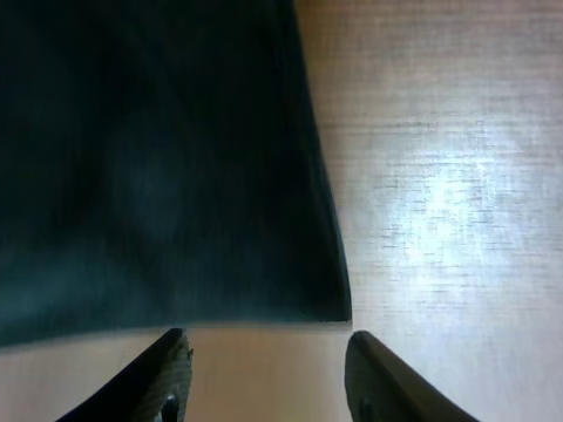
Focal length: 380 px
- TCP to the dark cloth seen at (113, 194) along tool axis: 1.4 cm
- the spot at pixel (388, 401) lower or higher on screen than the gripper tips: lower
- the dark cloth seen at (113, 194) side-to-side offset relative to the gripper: left 3.8 cm
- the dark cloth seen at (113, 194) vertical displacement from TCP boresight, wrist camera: up 3.6 cm
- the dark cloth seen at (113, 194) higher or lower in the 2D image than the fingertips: higher
